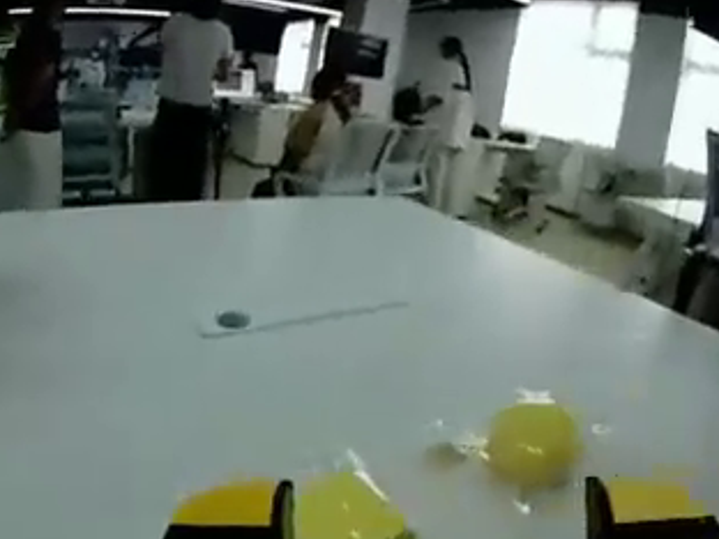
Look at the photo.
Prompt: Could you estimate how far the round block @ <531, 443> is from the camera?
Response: 0.36 m.

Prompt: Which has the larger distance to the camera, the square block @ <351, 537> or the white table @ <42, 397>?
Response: The white table.

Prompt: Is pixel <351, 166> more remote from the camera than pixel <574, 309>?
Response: Yes.

